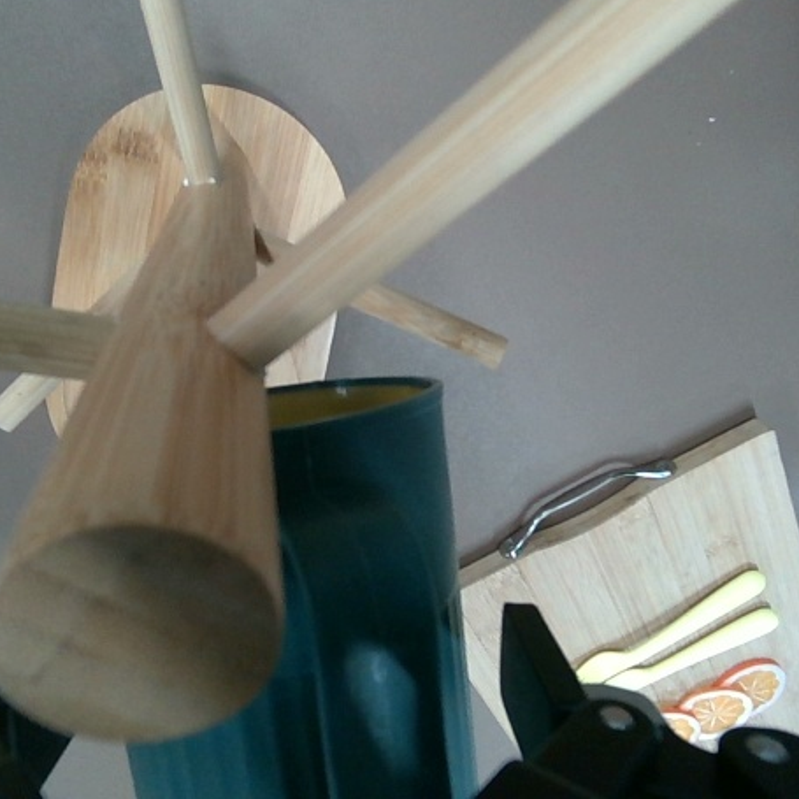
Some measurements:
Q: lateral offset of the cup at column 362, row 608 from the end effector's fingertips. 1.3cm right
